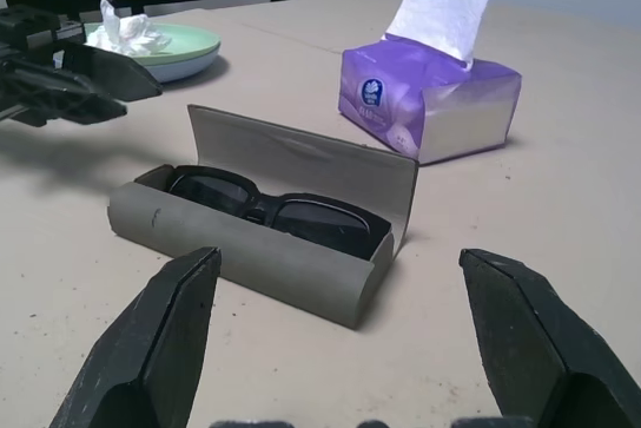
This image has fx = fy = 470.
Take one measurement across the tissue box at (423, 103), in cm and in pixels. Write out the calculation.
True span ≈ 14.3 cm
Edge pixels: (342, 81), (509, 127)
Span in pixels = √((509 − 342)² + (127 − 81)²) = 173 px
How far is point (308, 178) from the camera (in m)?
0.292
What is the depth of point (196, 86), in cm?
48.2
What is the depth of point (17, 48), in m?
0.277
